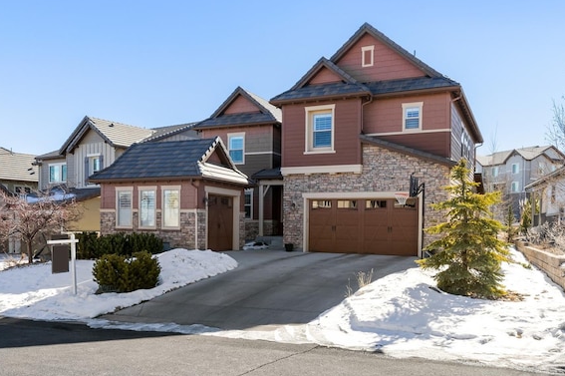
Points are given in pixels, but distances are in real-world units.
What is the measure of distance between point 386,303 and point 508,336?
2450 millimetres

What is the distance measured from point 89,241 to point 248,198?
30.7ft

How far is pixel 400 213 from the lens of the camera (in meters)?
18.2

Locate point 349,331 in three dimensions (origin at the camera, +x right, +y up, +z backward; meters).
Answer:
(1.21, -2.61, -8.37)

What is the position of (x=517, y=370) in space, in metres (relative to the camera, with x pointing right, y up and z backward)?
(3.10, -2.41, -6.03)

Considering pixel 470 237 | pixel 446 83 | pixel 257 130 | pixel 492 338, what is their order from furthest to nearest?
1. pixel 257 130
2. pixel 446 83
3. pixel 470 237
4. pixel 492 338

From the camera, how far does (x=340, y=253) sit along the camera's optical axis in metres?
18.7

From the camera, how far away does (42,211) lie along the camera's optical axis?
17.5 meters

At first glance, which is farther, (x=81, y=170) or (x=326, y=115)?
(x=81, y=170)

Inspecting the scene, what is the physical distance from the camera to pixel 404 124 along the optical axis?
19.0 meters

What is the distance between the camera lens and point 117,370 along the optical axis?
20.3ft

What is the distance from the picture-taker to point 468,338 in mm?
7568

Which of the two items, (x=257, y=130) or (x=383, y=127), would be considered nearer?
(x=383, y=127)

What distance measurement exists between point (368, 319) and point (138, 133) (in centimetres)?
2689

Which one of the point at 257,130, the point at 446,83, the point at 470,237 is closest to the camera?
the point at 470,237

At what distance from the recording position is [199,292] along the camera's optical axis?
12.0 m

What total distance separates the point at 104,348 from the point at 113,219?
1314 centimetres

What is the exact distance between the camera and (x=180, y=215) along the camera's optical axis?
1850 cm

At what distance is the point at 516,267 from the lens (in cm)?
1532

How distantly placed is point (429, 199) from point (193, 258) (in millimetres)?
9063

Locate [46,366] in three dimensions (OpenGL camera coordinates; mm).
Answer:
(-3247, -2454, -6411)

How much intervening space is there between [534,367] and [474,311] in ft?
8.99

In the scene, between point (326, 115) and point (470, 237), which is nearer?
point (470, 237)
